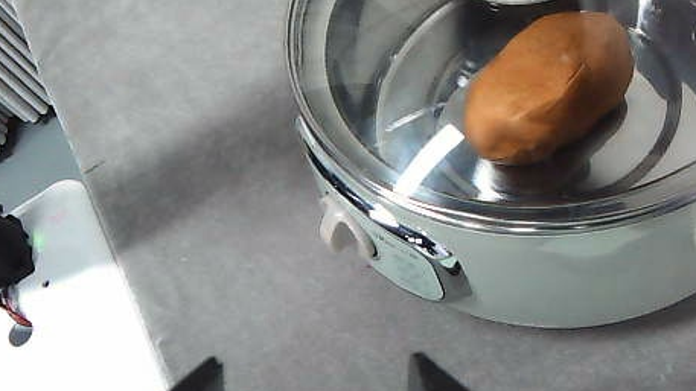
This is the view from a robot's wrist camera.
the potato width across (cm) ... 6
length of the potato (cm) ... 9
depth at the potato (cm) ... 33
